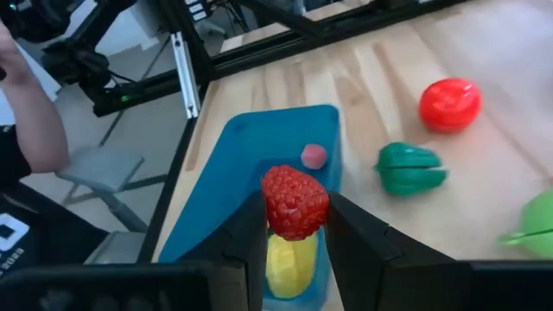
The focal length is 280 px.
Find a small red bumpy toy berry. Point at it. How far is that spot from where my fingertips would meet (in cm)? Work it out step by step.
Where the fingertips would meet: pixel (302, 203), depth ≈ 10.9 cm
Small red bumpy toy berry: pixel (295, 193), depth ≈ 9.7 cm
Forward = object depth − fingertip depth = 9.7 − 10.9 = -1.2 cm
Right of the fingertips ≈ -0.4 cm
Down from the fingertips ≈ -0.5 cm
Straight-line distance = √(forward² + right² + down²) = √((-1.2)² + (-0.4)² + (-0.5)²) = 1.4 cm
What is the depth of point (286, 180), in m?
0.10
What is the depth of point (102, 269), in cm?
3.6
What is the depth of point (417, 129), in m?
0.31
